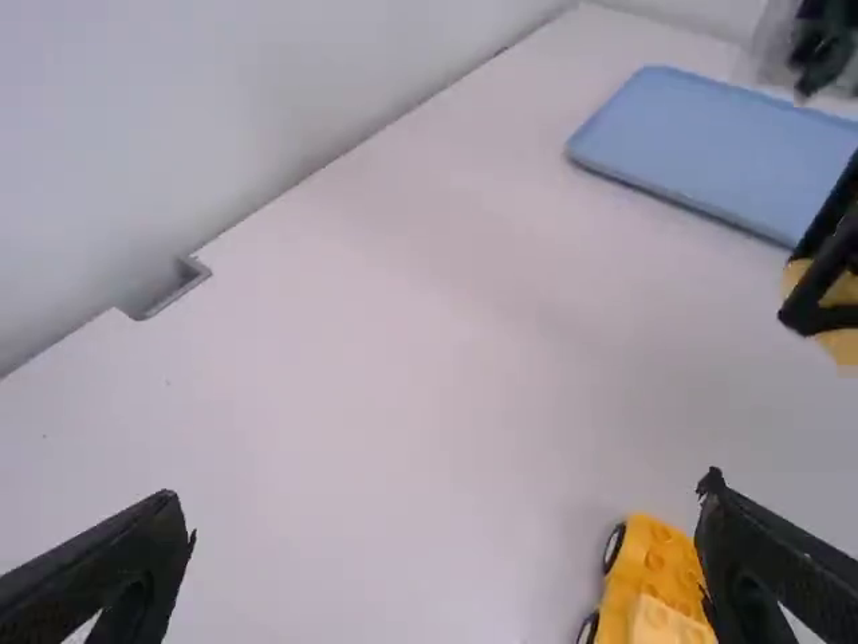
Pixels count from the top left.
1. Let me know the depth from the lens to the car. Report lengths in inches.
9.2in
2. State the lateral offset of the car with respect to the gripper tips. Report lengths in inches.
3.7in right
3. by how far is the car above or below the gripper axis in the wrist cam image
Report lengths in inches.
5.6in down
